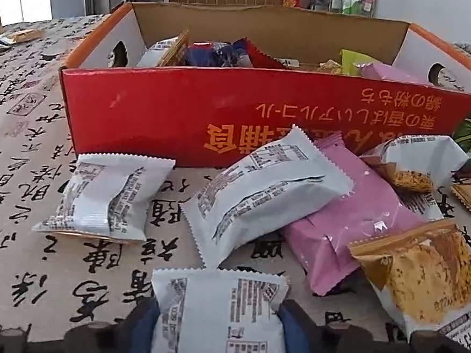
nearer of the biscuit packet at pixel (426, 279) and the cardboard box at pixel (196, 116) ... biscuit packet
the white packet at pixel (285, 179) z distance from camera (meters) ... 0.19
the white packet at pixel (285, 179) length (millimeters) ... 77
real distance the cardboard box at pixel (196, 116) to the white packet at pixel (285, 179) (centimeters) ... 7
